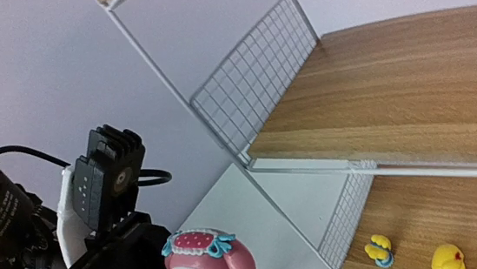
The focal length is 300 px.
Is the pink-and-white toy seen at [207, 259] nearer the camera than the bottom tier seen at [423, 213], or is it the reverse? the pink-and-white toy
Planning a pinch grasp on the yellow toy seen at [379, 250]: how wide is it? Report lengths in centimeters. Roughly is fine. approximately 3 centimeters
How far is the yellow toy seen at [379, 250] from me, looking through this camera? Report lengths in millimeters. approximately 331 millimeters
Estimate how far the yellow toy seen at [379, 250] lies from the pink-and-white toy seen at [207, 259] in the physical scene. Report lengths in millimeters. approximately 251 millimeters
